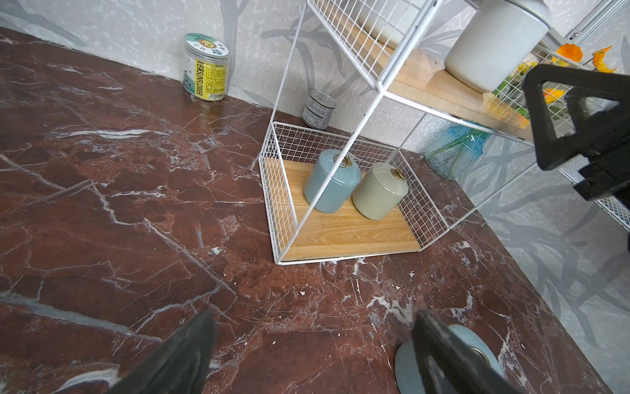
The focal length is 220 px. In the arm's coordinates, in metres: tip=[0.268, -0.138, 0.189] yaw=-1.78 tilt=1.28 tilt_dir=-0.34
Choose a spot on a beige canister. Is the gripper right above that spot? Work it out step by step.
Beige canister: pixel (381, 189)
Going straight down, the gripper lands at: (237, 381)
Gap right in the picture ≈ 0.169 m
Gap up in the picture ≈ 0.240 m
Picture right, in the arm's axes = (cos(yaw), sin(yaw)) = (cos(-1.78), sin(-1.78)) = (-0.208, -0.978)
Picture up, in the arm's axes = (-sin(yaw), cos(yaw)) = (0.978, -0.208)
Move = gap right · picture right + gap up · picture up = 0.169 · (-0.208, -0.978) + 0.240 · (0.978, -0.208) = (0.200, -0.215) m
Goal = tip + move = (0.268, -0.138) + (0.200, -0.215) = (0.468, -0.353) m
Distance to move = √(0.200² + (-0.215)²) = 0.294 m
Lined up (within 0.02 m)? 0.294 ≥ 0.02, so no
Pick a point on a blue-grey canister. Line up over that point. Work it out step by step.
Blue-grey canister: pixel (346, 178)
Going straight down, the gripper lands at: (237, 381)
Gap right in the picture ≈ 0.094 m
Gap up in the picture ≈ 0.223 m
Picture right, in the arm's axes = (cos(yaw), sin(yaw)) = (cos(-1.78), sin(-1.78)) = (-0.208, -0.978)
Picture up, in the arm's axes = (-sin(yaw), cos(yaw)) = (0.978, -0.208)
Move = gap right · picture right + gap up · picture up = 0.094 · (-0.208, -0.978) + 0.223 · (0.978, -0.208) = (0.199, -0.138) m
Goal = tip + move = (0.268, -0.138) + (0.199, -0.138) = (0.467, -0.276) m
Distance to move = √(0.199² + (-0.138)²) = 0.242 m
Lined up before moving (within 0.02 m)? 0.242 ≥ 0.02, so no
